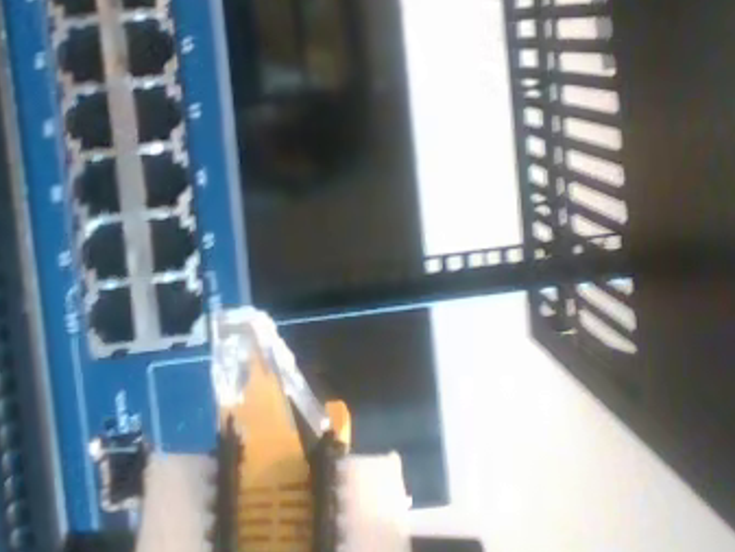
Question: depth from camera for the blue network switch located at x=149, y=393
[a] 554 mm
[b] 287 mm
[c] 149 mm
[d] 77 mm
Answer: [b] 287 mm

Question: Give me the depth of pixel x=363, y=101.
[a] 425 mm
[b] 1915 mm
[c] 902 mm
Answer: [c] 902 mm

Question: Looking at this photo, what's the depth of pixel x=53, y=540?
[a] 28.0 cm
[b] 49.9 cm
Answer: [a] 28.0 cm

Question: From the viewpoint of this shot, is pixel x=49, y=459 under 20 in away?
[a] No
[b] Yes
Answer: [b] Yes

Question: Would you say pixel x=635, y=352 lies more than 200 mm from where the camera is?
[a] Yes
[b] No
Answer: [a] Yes

